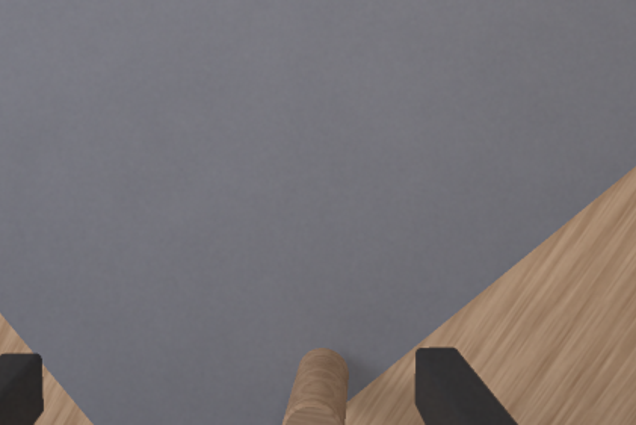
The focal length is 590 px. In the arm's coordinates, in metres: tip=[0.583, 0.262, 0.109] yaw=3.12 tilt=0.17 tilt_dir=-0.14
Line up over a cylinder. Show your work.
Cylinder: pixel (319, 390)
Going straight down, the gripper lands at: (287, 272)
Error right in the picture ≈ 0.019 m
Error up in the picture ≈ -0.036 m
Picture right, in the arm's axes = (cos(yaw), sin(yaw)) = (cos(3.12), sin(3.12)) = (-1.000, 0.022)
Picture up, in the arm's axes = (-sin(yaw), cos(yaw)) = (-0.022, -1.000)
Move = error right * picture right + error up * picture up = 0.019 * (-1.000, 0.022) + (-0.036) * (-0.022, -1.000) = (-0.018, 0.036) m
Target = tip + move = (0.583, 0.262) + (-0.018, 0.036) = (0.565, 0.298) m
Length of the move = sqrt((-0.018)^2 + 0.036^2) = 0.040 m
Lined up already (within 0.02 m)? 0.040 >= 0.02, so no
